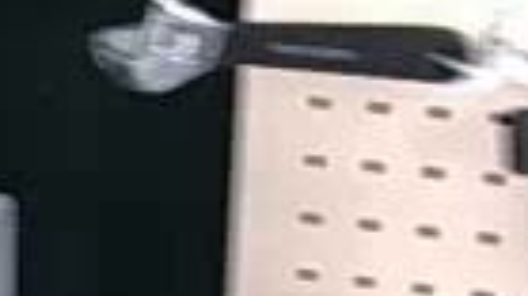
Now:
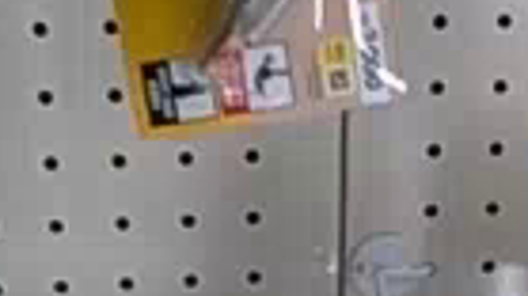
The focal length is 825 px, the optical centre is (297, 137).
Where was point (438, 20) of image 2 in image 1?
out of view
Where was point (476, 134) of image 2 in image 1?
out of view
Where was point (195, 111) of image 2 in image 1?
out of view
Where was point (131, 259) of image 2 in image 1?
out of view
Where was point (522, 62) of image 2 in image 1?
out of view
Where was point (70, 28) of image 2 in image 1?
out of view
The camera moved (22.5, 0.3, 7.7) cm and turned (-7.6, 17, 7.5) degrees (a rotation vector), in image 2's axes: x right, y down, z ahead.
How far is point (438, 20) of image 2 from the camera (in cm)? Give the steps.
Match in image 1: out of view, so can't triangulate
Depth ≈ 36.3 cm
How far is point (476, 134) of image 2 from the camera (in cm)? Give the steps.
Match in image 1: out of view, so can't triangulate
Depth ≈ 37.7 cm
